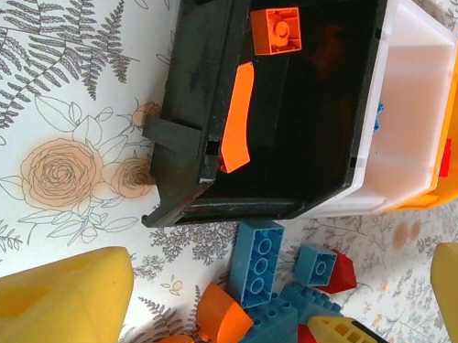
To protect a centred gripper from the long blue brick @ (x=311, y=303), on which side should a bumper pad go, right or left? right
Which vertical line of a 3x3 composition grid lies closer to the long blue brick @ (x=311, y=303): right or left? right
